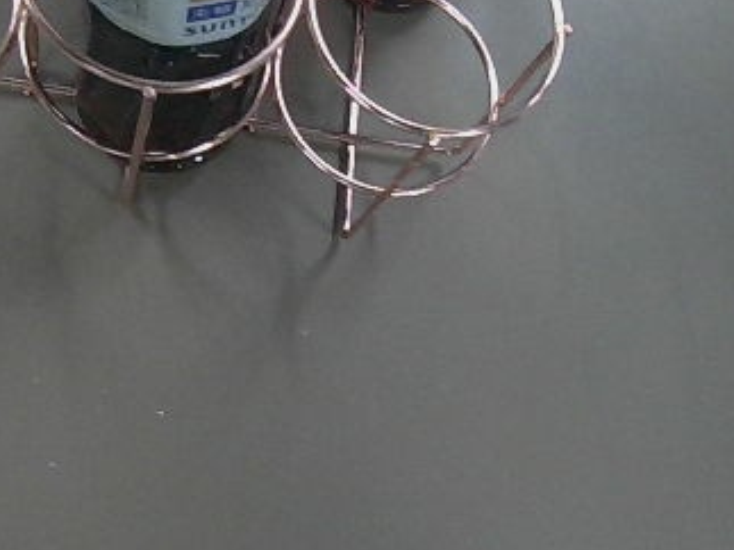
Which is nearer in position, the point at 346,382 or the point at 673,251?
the point at 346,382

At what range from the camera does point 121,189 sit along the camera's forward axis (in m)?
0.413

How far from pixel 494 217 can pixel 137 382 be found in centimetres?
16.6

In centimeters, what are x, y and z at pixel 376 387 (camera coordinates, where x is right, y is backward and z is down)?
(0.4, -42.3, 4.5)

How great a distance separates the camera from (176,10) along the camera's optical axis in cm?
29.8

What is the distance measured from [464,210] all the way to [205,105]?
5.36 inches

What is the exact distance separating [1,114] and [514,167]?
8.42 inches

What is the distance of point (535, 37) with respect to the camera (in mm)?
482

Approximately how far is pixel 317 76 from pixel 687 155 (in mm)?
176

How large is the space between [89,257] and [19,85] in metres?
0.073

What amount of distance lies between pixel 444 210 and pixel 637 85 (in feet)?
0.387

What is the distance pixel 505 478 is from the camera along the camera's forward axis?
1.406 ft

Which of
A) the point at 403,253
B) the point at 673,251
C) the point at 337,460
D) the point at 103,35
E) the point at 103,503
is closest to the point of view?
the point at 103,35

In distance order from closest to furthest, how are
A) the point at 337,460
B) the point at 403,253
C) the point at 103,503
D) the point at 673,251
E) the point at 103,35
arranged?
the point at 103,35 < the point at 103,503 < the point at 337,460 < the point at 403,253 < the point at 673,251

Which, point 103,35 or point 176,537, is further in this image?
point 176,537

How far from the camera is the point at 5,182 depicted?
1.318 feet

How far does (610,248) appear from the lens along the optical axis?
0.467m

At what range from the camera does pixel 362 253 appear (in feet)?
1.426

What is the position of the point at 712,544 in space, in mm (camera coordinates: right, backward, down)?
(145, -446, 114)

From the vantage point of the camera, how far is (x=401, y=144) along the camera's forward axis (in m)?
0.447

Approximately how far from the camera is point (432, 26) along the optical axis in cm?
46.9

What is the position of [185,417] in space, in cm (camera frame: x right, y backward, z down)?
(-6.9, -39.9, 5.4)

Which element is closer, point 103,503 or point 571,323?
point 103,503
